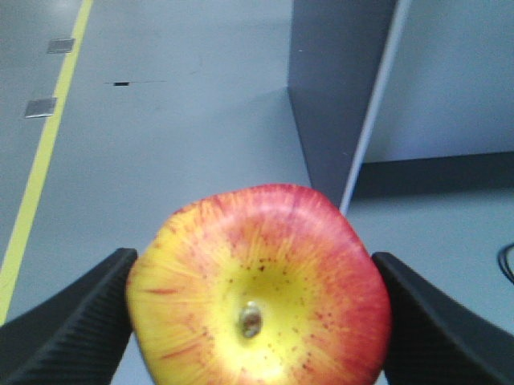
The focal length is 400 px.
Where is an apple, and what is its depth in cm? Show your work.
Position in the image: (255, 288)
Edge pixels: (127, 284), (384, 284)
Size in the image = 384 − 127 = 257 px
True size ≈ 6.7 cm
Depth = focal length × true size / size in the image = 400 × 6.7 / 257 = 10.4 cm
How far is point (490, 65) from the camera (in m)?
1.171
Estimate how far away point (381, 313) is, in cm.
10.3
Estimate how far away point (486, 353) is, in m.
0.073
